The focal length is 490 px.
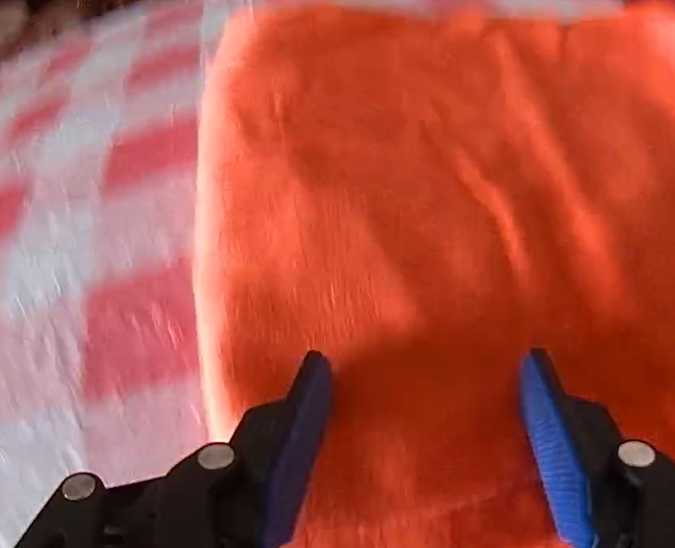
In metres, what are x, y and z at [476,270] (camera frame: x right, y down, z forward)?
(0.037, -0.001, 0.126)

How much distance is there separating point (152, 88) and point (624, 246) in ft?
0.88

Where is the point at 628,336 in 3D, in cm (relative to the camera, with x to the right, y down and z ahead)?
(7.5, 1.8, 11.0)

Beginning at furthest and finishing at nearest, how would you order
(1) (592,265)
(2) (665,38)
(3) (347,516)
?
(2) (665,38)
(1) (592,265)
(3) (347,516)

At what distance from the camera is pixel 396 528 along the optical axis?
0.09 metres

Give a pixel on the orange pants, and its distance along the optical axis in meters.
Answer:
[509,231], 0.132 meters

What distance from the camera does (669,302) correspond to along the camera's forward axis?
11.1 centimetres

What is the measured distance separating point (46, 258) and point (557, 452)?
21.1 cm

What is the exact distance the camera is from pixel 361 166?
15.1cm

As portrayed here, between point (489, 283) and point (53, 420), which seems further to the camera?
point (53, 420)

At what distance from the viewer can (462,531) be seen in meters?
0.09

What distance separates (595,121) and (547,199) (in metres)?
0.05

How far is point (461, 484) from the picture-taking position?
94mm

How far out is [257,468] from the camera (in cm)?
7.8

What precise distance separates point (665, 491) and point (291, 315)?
0.319ft

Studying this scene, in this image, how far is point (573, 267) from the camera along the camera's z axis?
0.12 metres

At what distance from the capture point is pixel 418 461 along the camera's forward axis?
100 millimetres

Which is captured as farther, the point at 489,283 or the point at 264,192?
the point at 264,192
